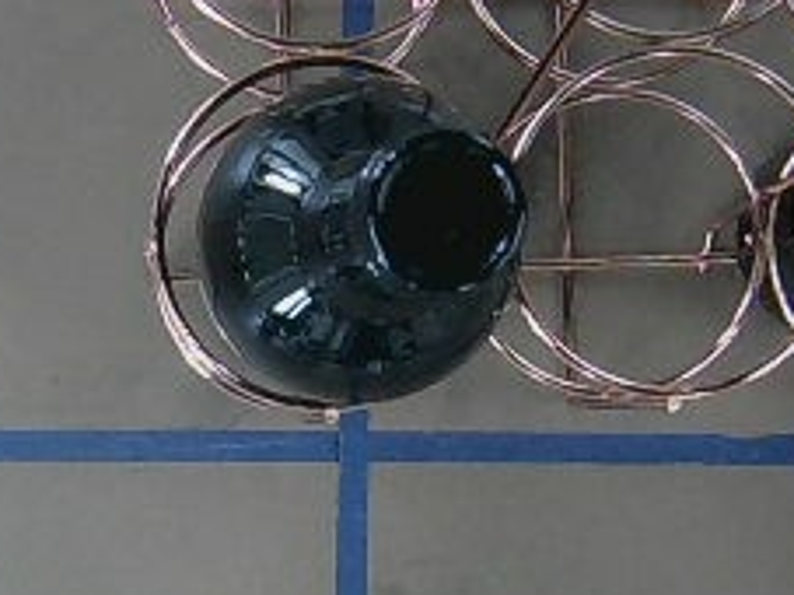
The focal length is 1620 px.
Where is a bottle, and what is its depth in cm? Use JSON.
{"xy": [362, 218], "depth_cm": 26.1}
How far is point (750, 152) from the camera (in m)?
0.507
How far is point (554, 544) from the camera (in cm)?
51.4
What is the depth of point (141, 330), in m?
0.509
